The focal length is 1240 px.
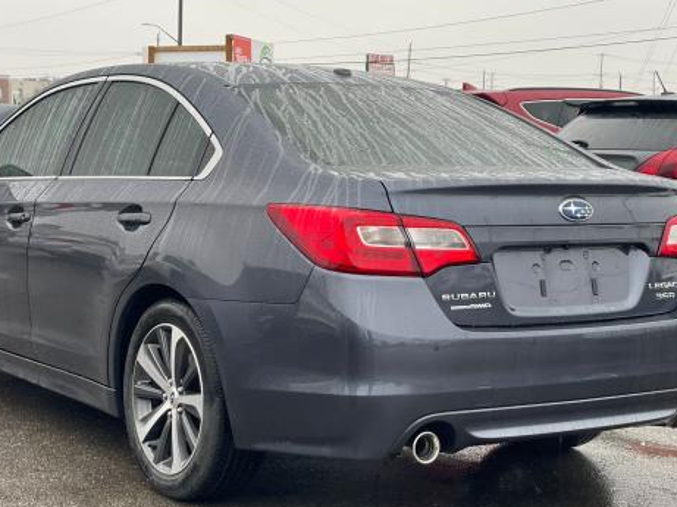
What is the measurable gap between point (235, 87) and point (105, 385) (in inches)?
47.7

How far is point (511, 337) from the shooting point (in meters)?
3.71

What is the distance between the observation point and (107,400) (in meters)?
4.58

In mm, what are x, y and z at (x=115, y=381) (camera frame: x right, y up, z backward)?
(-825, -472, -4543)

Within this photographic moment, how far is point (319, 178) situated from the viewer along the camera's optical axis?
12.5ft

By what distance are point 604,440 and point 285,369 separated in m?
2.12

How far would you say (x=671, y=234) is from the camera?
13.6 feet

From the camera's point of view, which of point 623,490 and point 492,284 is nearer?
point 492,284

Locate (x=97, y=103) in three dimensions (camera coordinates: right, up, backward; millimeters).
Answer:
(-985, 613, -5041)

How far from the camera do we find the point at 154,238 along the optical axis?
4273 millimetres

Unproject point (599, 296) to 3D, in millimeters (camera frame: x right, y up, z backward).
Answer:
(828, -135, -3935)

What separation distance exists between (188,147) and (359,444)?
1347 mm

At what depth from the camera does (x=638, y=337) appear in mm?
3942

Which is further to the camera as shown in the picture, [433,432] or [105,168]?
[105,168]

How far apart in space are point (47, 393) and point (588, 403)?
317 centimetres

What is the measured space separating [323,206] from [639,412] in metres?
1.24

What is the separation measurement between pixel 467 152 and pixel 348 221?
80cm

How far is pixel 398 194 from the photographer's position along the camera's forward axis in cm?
371

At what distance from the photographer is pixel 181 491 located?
4.17 meters

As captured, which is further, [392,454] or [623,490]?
[623,490]

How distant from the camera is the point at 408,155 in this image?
417 cm
